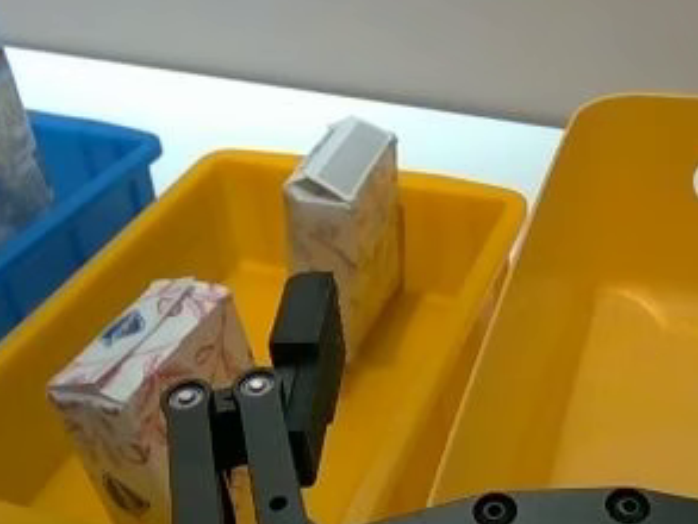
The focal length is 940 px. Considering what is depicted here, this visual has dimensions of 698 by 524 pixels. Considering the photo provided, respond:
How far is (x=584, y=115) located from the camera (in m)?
0.442

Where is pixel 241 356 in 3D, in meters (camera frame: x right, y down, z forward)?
(-0.040, 0.036, 0.374)

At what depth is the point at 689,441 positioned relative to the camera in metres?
0.421

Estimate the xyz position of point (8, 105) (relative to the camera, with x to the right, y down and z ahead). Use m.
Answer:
(-0.173, -0.082, 0.513)

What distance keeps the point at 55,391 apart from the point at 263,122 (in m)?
0.409

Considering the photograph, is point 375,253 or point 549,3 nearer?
point 375,253

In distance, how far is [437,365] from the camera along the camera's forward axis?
0.389 metres

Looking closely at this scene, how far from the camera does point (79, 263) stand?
0.514m

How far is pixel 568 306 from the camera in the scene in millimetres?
475

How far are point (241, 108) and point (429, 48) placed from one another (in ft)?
0.508

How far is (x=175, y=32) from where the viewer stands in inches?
30.78

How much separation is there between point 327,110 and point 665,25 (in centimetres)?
26.6

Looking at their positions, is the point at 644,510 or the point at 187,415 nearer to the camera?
the point at 644,510

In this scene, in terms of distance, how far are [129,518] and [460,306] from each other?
6.13 inches

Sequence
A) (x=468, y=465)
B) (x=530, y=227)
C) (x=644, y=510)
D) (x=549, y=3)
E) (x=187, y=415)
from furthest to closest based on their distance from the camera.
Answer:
(x=549, y=3) → (x=530, y=227) → (x=468, y=465) → (x=187, y=415) → (x=644, y=510)

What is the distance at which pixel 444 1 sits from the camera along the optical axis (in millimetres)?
655

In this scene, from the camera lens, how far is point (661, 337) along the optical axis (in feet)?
1.557

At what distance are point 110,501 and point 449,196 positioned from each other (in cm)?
21.9

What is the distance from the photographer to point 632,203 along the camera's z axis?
0.471 meters

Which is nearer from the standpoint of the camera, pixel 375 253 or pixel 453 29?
pixel 375 253

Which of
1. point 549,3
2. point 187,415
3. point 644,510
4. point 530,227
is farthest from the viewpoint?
point 549,3

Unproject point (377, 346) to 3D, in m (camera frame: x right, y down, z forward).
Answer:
(0.016, 0.043, 0.490)

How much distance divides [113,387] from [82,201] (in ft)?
0.636
